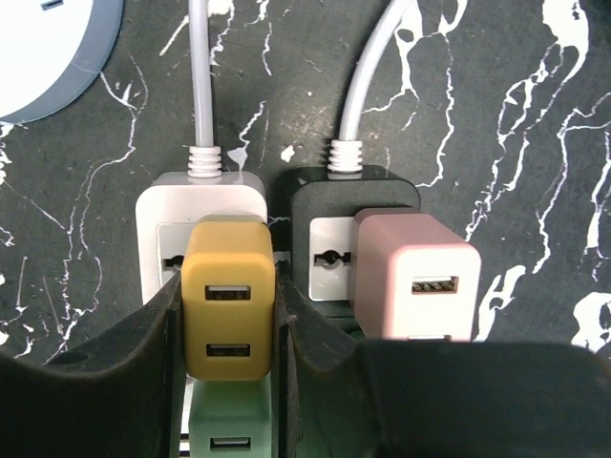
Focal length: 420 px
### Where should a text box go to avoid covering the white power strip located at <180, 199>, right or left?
right

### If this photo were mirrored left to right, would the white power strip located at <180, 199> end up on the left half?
no

